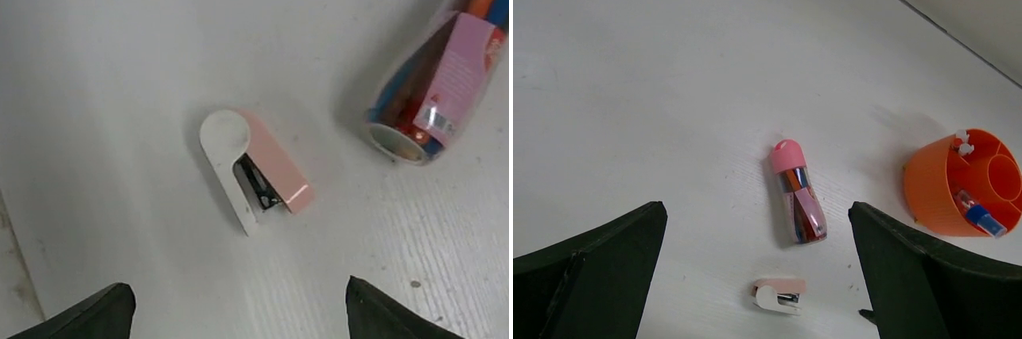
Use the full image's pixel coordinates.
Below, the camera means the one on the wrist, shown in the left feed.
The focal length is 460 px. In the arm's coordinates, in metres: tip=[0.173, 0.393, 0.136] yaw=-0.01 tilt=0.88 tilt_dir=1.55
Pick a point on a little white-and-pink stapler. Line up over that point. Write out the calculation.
Little white-and-pink stapler: pixel (258, 187)
Going straight down, the gripper lands at: (244, 268)
Gap right in the image ≈ 0.008 m
Gap up in the image ≈ 0.043 m
Image right, in the arm's axes = (cos(yaw), sin(yaw)) = (cos(-0.01), sin(-0.01)) = (1.000, -0.010)
Image up, in the arm's axes = (-sin(yaw), cos(yaw)) = (0.010, 1.000)
Move = gap right × image right + gap up × image up = 0.008 × (1.000, -0.010) + 0.043 × (0.010, 1.000) = (0.008, 0.043) m
New position = tip + move = (0.173, 0.393) + (0.008, 0.043) = (0.181, 0.436) m
Length of the move = √(0.008² + 0.043²) = 0.044 m
Lined up before moving (within 0.02 m)? 0.044 ≥ 0.02, so no
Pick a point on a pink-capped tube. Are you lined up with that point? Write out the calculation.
Pink-capped tube: pixel (455, 60)
Going straight down, the gripper lands at: (244, 268)
Gap right in the image ≈ 0.098 m
Gap up in the image ≈ 0.096 m
Image right, in the arm's axes = (cos(yaw), sin(yaw)) = (cos(-0.01), sin(-0.01)) = (1.000, -0.010)
Image up, in the arm's axes = (-sin(yaw), cos(yaw)) = (0.010, 1.000)
Move = gap right × image right + gap up × image up = 0.098 × (1.000, -0.010) + 0.096 × (0.010, 1.000) = (0.099, 0.095) m
New position = tip + move = (0.173, 0.393) + (0.099, 0.095) = (0.272, 0.488) m
Length of the move = √(0.099² + 0.095²) = 0.137 m
Lined up (within 0.02 m)? 0.137 ≥ 0.02, so no
